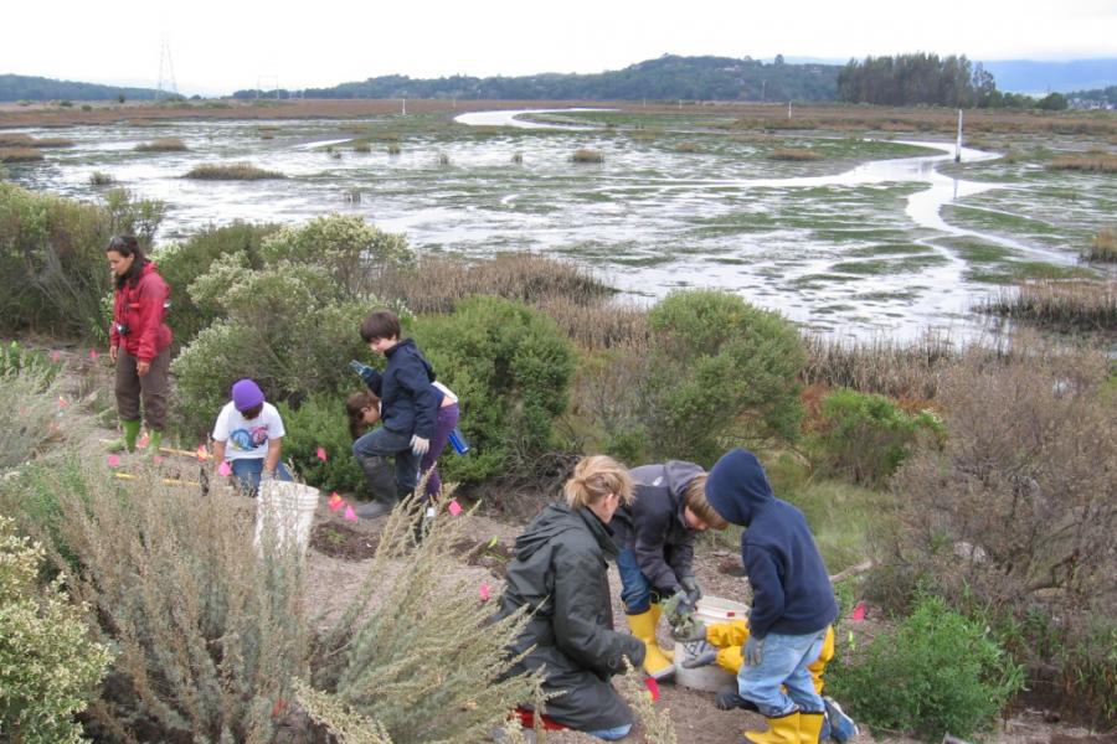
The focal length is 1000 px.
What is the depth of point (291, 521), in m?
4.020
